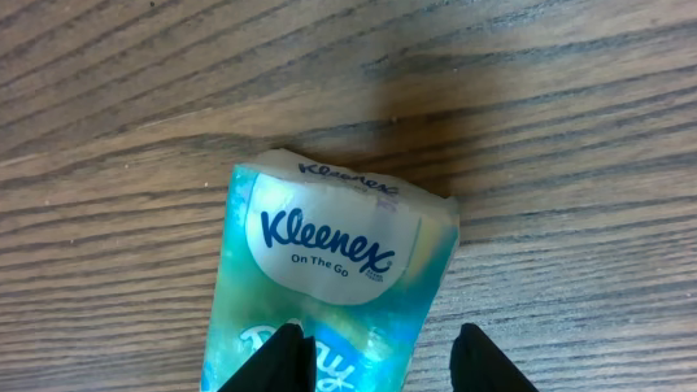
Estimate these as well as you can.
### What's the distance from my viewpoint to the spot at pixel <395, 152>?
I'd estimate 0.112 m.

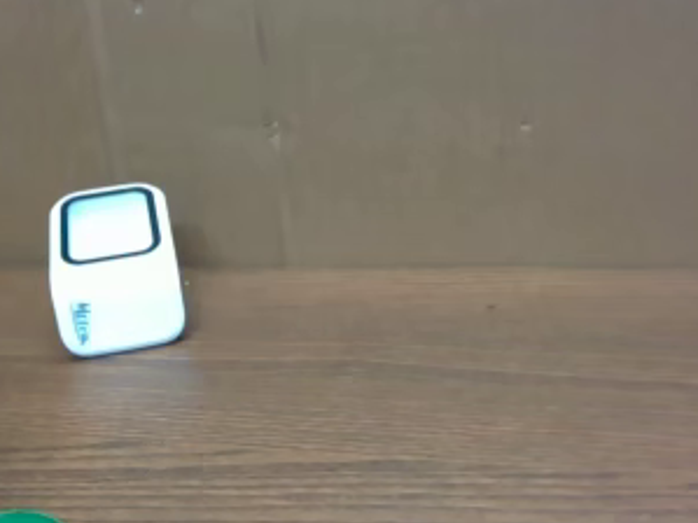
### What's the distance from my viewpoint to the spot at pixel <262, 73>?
I'd estimate 0.598 m.

